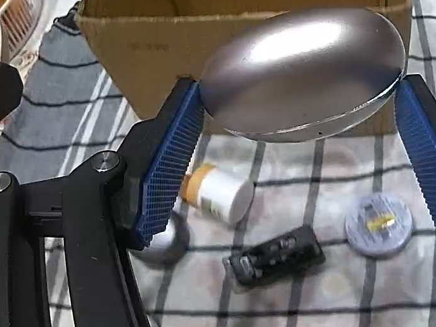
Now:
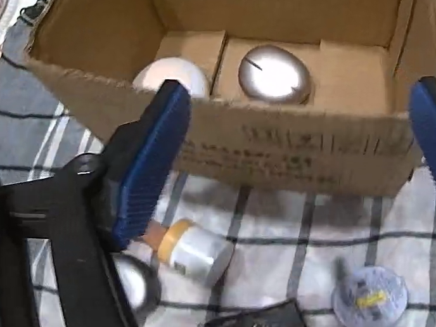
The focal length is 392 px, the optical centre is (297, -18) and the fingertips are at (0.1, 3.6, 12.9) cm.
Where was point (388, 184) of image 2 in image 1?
[387, 124]
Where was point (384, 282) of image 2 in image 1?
[390, 205]
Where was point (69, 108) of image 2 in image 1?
[110, 74]
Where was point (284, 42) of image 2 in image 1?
[285, 14]
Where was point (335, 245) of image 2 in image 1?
[345, 180]
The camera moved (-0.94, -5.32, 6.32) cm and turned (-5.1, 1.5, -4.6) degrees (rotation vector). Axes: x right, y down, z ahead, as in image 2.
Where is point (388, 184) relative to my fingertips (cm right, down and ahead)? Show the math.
Same point in image 1: (387, 124)
Lens distortion: too large to triangulate
Estimated depth ≈ 22.1 cm
Right of the camera ≈ 5.7 cm
Down from the camera ≈ 12.9 cm
From the fingertips = (right, down, depth) − fingertips = (5.7, 12.9, 22.1) − (0.1, 3.6, 12.9) = (5.6, 9.3, 9.2) cm
If I closed now, would that point be between the fingertips? no
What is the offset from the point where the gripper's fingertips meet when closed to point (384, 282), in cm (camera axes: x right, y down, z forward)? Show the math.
Same point in image 1: (390, 205)
Lens distortion: too large to triangulate
Estimated depth ≈ 19.6 cm
Right of the camera ≈ 5.7 cm
Down from the camera ≈ 19.6 cm
From the fingertips = (right, down, depth) − fingertips = (5.7, 19.6, 19.6) − (0.1, 3.6, 12.9) = (5.6, 16.0, 6.7) cm
If I closed now, would that point be between the fingertips? no
